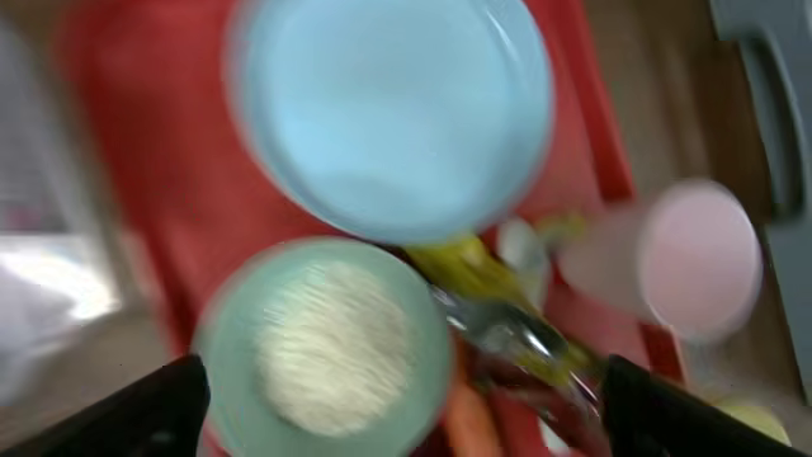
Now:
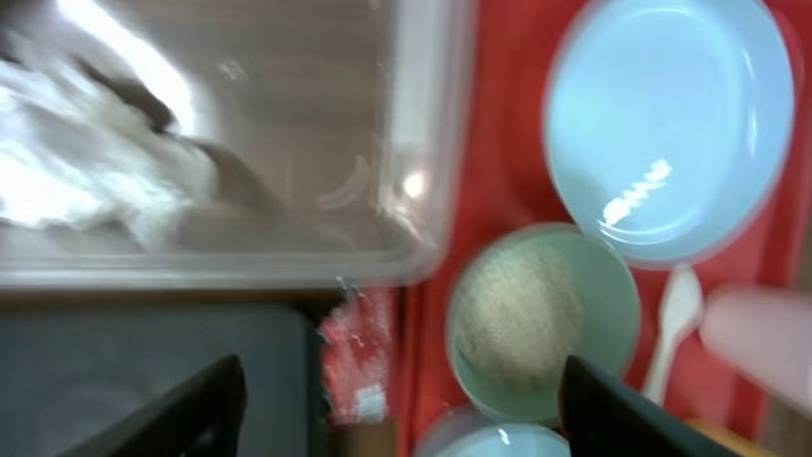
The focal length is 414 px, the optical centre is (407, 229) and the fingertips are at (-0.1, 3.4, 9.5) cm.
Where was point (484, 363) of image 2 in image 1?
[309, 422]
